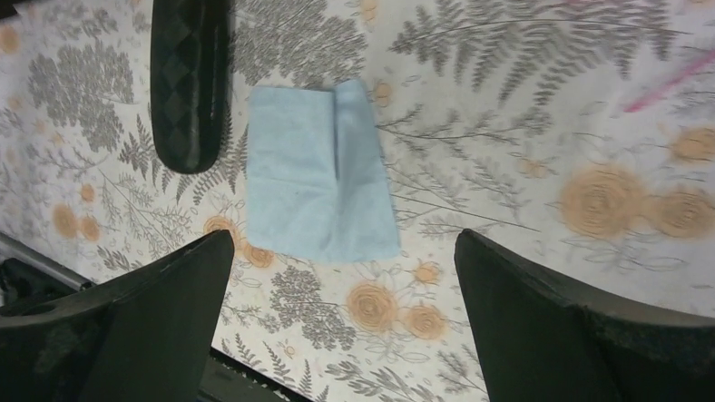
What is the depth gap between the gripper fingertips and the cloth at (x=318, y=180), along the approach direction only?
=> 118 millimeters
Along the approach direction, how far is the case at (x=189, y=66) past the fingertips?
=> 180 millimeters
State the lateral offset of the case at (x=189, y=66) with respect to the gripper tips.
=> Left: 117 millimeters
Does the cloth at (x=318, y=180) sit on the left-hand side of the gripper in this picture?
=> Yes
